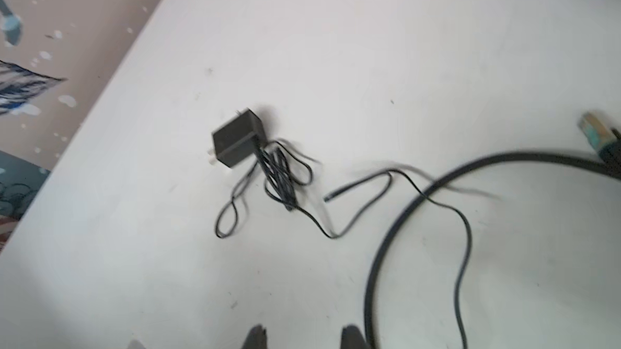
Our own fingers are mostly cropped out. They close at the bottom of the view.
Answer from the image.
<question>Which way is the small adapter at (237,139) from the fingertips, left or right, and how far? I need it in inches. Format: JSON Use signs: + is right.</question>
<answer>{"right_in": -2.4}</answer>
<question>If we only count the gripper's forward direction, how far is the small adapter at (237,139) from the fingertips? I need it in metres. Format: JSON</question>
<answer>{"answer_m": 0.251}</answer>
